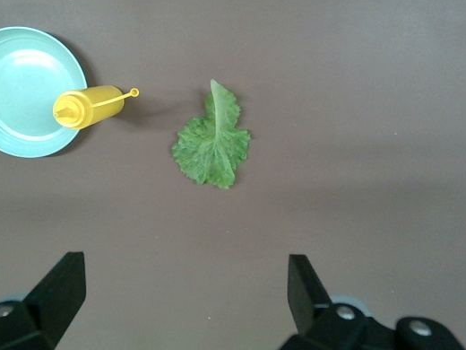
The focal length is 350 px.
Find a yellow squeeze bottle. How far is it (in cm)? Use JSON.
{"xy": [80, 108], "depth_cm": 40.0}
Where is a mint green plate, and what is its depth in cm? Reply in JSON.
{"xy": [18, 69], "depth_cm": 53.4}
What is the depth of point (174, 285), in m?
0.612
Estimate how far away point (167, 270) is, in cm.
60.7
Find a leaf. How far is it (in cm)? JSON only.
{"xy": [209, 150], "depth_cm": 55.0}
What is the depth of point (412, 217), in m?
0.579
